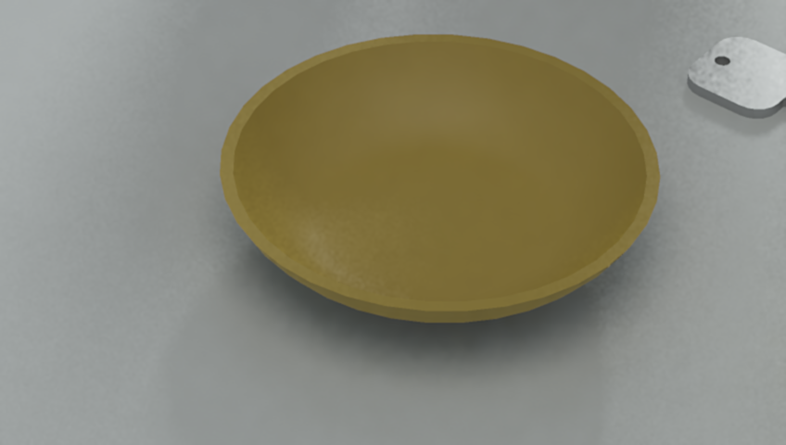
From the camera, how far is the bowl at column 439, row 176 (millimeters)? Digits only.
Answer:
598
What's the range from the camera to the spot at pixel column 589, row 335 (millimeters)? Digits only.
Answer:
564
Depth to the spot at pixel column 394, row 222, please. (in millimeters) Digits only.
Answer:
586
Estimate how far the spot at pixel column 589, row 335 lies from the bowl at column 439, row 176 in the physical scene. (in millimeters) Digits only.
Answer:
59
